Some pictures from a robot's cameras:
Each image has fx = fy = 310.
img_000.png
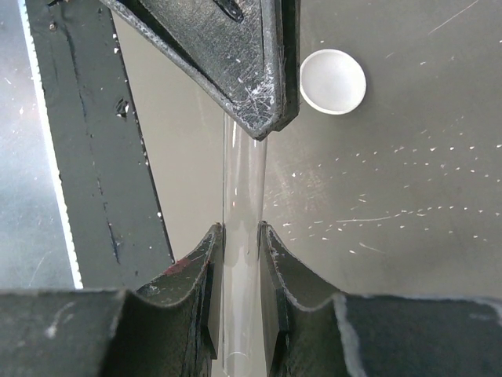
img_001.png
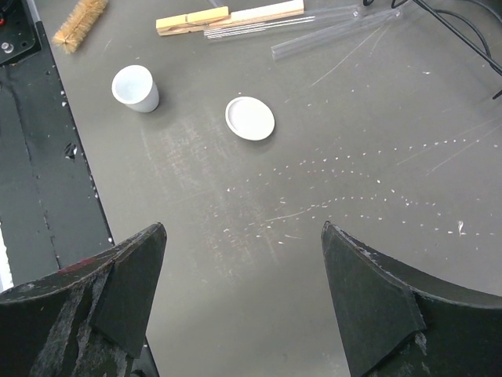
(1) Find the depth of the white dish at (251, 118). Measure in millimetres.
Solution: approx. 325 millimeters
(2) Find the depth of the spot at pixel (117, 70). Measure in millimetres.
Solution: approx. 377 millimeters
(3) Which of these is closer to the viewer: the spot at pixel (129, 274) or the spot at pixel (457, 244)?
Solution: the spot at pixel (129, 274)
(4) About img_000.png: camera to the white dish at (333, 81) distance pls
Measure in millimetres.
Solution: approx. 238 millimeters
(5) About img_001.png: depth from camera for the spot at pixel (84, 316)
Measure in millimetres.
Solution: approx. 76 millimeters
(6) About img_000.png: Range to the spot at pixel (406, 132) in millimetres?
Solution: approx. 225 millimeters
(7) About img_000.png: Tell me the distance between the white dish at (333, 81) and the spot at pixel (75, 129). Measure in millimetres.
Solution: approx. 277 millimeters
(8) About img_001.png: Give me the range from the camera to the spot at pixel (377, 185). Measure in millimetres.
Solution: approx. 298 millimeters
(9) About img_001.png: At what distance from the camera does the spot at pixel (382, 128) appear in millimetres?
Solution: approx. 311 millimeters
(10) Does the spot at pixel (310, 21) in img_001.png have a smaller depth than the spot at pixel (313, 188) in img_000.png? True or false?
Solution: false
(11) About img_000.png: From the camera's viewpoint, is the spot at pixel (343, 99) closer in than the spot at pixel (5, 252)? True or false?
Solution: true
